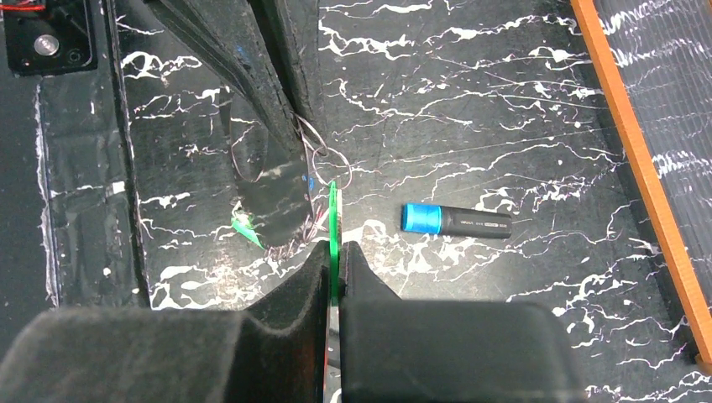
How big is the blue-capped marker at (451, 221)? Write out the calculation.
Real size ≈ 10.7 cm
Opposite edges: (402, 216), (511, 227)
Size in pixels = √((511 - 402)² + (227 - 216)²) = 110 px
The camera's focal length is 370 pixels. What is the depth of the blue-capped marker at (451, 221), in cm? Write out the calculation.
Distance from the camera = focal length × real size / size in pixels = 370 × 10.7 / 110 = 36.0 cm
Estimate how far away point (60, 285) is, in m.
0.30
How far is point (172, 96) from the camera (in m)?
0.34
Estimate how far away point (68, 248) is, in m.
0.31
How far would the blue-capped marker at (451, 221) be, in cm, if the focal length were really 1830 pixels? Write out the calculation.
Distance from the camera = focal length × real size / size in pixels = 1830 × 10.7 / 110 = 178.0 cm
